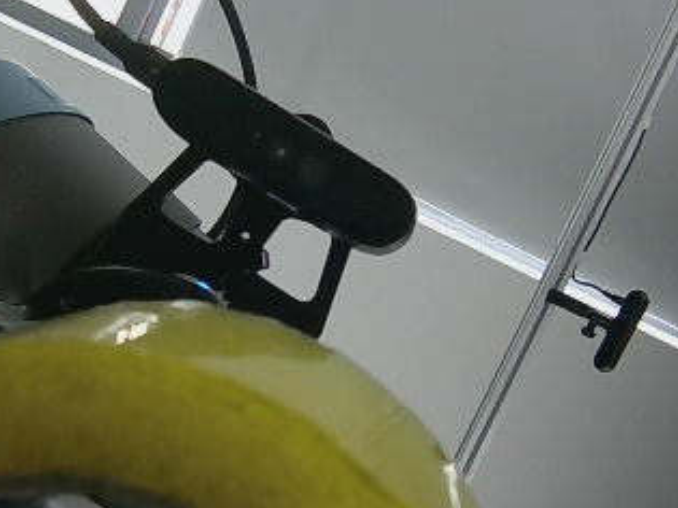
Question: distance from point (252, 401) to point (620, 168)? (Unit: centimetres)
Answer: 134.6 cm

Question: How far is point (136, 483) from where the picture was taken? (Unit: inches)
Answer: 4.0 in

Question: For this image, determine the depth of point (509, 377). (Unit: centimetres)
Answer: 138.2 cm

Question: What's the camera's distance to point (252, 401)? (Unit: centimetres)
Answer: 10.4 cm

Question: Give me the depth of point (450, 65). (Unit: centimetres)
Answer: 246.5 cm

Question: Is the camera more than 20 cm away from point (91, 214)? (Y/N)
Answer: Y

